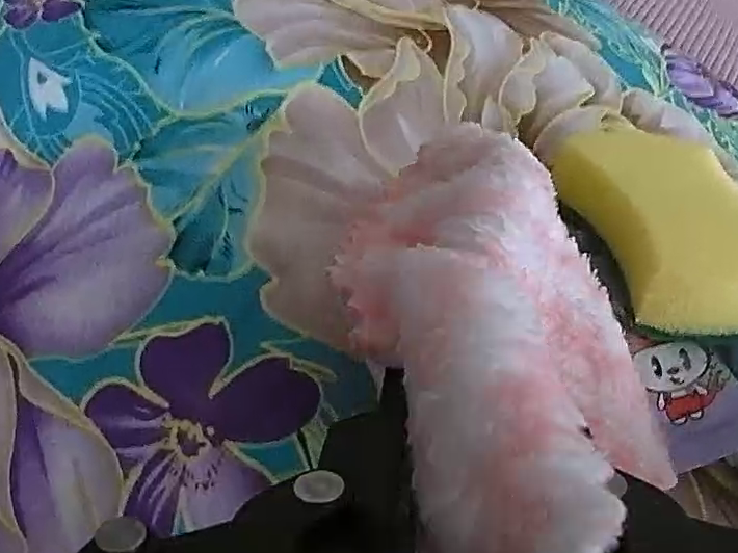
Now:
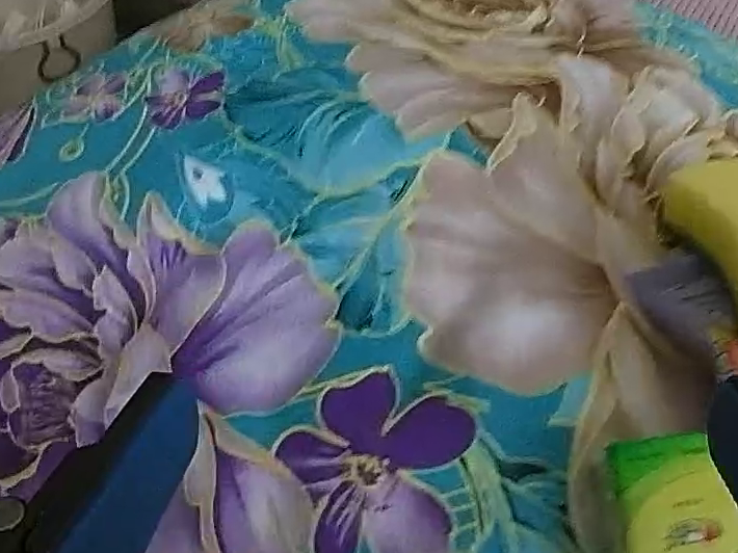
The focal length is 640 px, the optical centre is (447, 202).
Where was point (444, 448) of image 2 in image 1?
[279, 420]
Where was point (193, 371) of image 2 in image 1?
[3, 302]
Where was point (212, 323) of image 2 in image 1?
[31, 248]
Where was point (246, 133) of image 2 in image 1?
[102, 41]
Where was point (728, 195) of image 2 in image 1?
[624, 171]
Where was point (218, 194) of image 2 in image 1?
[60, 104]
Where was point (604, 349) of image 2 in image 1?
hidden
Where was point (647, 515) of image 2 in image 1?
hidden
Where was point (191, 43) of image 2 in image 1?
out of view
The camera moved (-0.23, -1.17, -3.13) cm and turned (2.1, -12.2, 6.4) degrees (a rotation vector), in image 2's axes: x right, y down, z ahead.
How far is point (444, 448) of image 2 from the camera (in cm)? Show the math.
Match in image 1: (279, 420)
Lens distortion: too large to triangulate
Depth ~ 20.2 cm
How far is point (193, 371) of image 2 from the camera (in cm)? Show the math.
Match in image 1: (3, 302)
Lens distortion: too large to triangulate
Depth ~ 20.9 cm
